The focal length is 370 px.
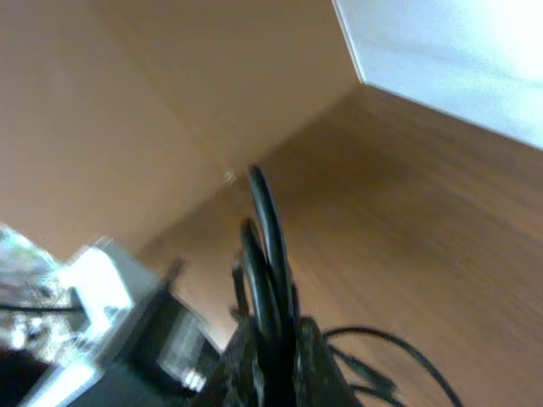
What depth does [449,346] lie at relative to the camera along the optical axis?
1.501ft

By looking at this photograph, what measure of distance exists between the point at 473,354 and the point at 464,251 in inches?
5.88

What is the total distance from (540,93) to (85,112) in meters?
0.750

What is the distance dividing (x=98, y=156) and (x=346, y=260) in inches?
20.17

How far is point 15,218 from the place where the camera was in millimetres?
715

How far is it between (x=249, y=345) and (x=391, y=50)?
800 millimetres

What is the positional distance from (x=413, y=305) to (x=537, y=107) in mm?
355

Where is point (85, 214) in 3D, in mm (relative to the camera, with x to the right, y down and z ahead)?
(-384, 22, 769)

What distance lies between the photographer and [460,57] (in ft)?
1.981

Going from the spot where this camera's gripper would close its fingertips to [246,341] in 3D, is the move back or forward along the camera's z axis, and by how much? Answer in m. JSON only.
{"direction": "back", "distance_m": 0.019}

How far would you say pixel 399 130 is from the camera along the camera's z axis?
0.753m

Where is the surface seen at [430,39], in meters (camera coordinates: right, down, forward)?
(0.282, -0.292, 0.638)

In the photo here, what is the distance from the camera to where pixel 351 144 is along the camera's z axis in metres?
0.797

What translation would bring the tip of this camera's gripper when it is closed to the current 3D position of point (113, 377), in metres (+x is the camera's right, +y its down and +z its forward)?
(-0.055, 0.023, 0.027)

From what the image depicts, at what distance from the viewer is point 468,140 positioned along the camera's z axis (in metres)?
0.656

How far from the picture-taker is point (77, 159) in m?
0.712

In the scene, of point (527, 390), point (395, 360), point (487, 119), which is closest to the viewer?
point (527, 390)

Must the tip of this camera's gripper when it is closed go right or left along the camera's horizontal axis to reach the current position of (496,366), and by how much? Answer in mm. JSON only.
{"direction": "right", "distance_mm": 262}

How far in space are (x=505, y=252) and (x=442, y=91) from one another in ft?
1.135

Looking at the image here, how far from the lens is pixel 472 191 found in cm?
58.7

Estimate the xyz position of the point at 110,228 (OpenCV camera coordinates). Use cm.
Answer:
(-35.1, 5.5, 81.1)

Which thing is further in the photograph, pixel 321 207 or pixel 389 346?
pixel 321 207

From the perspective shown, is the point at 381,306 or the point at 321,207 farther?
the point at 321,207

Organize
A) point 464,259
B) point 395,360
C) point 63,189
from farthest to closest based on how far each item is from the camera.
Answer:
point 63,189 → point 464,259 → point 395,360

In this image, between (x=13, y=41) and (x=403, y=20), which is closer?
(x=13, y=41)

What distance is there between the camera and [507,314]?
1.477 feet

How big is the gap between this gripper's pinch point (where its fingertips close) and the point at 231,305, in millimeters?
580
